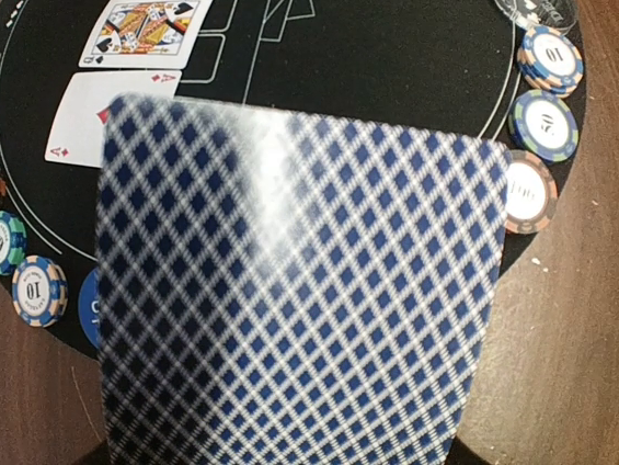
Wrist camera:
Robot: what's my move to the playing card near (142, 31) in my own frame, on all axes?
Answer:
3.5 inches left, 4.2 inches up, 6.7 inches forward
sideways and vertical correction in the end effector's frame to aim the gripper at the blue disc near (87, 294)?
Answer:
4.0 inches left, 0.9 inches down
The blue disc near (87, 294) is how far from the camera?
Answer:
6.8 inches
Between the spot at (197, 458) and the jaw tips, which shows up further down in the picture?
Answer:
the spot at (197, 458)
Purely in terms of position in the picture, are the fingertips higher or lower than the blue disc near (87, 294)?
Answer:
lower
